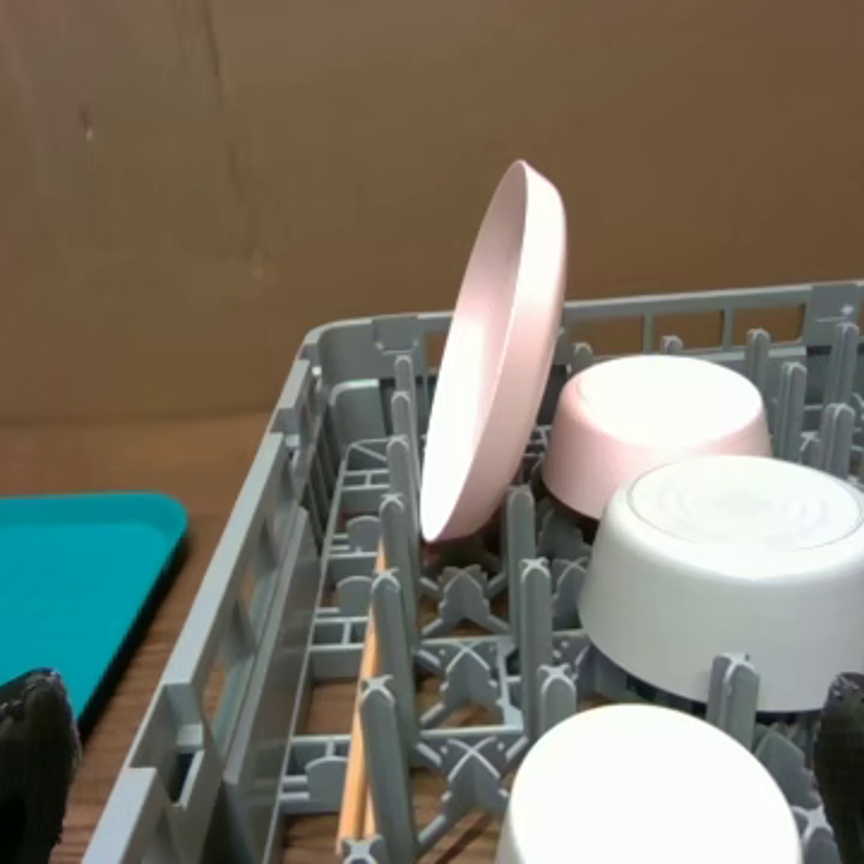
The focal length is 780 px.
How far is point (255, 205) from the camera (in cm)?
56.8
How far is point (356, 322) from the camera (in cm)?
50.2
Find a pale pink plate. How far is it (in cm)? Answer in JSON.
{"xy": [500, 392], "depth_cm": 29.2}
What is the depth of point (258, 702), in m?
0.27
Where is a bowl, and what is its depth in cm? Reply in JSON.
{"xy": [745, 555], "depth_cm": 24.9}
